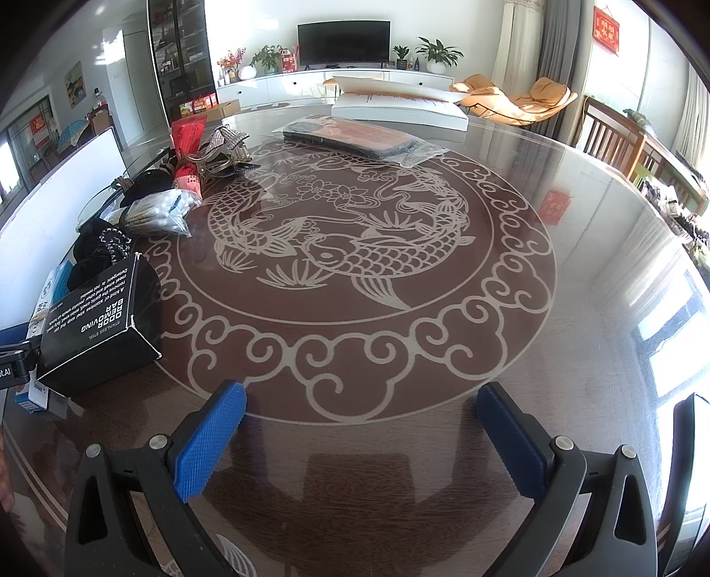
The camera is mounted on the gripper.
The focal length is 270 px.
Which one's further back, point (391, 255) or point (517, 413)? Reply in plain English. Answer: It's point (391, 255).
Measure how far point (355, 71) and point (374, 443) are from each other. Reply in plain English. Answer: I get 2870 mm.
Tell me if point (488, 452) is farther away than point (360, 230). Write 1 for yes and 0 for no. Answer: 0
